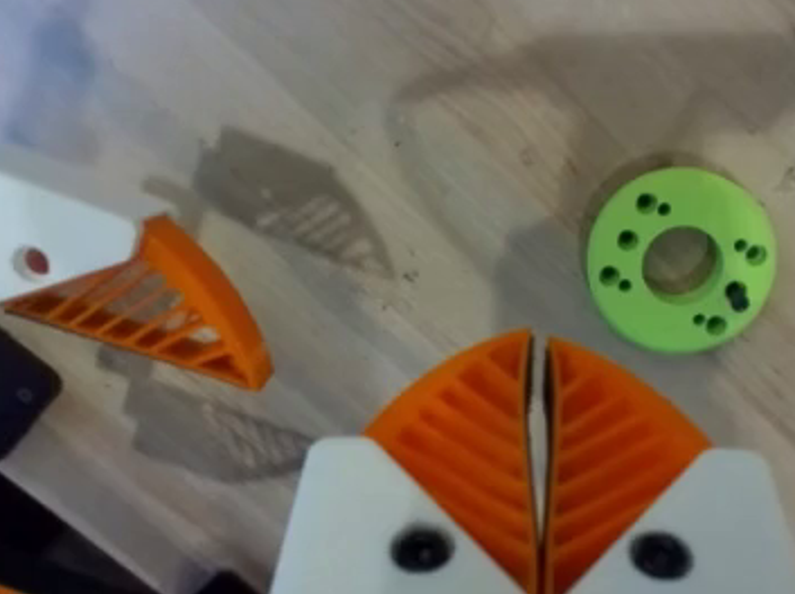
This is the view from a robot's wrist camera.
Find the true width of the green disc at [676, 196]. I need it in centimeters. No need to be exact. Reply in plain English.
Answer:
For the green disc at [676, 196], the width is 9 cm.
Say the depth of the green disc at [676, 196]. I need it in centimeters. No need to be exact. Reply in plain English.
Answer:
Looking through the camera, the green disc at [676, 196] is about 38 cm away.
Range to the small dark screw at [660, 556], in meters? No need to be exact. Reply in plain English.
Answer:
The z-distance from the camera to the small dark screw at [660, 556] is 0.13 m.
